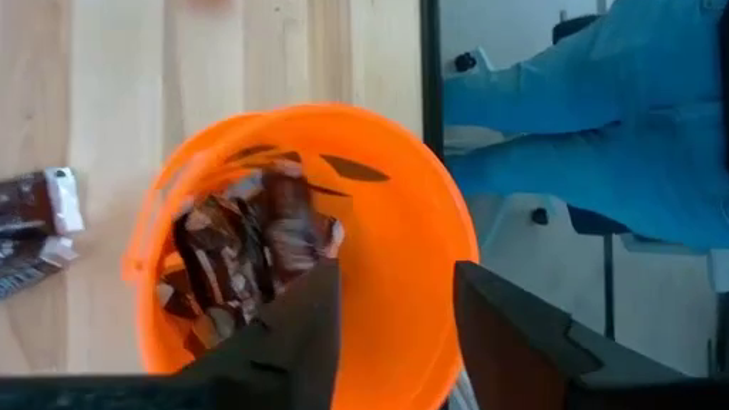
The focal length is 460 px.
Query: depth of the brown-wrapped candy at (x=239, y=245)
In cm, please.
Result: approx. 22.7 centimeters
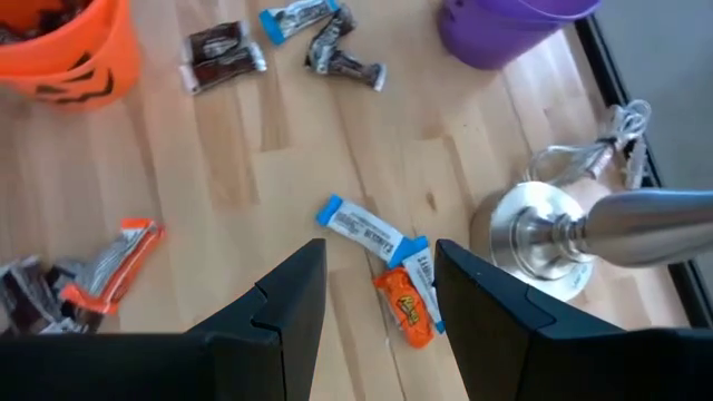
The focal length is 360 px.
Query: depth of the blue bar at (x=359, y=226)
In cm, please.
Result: approx. 34.4 centimeters
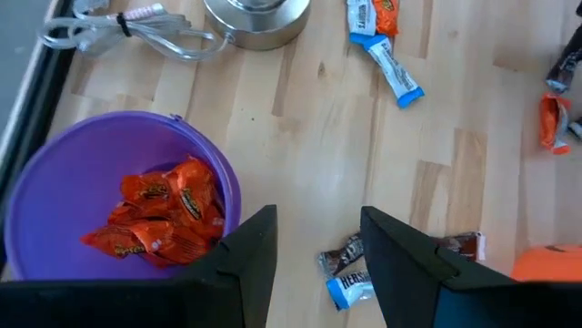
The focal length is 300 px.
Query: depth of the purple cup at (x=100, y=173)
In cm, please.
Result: approx. 25.5 centimeters
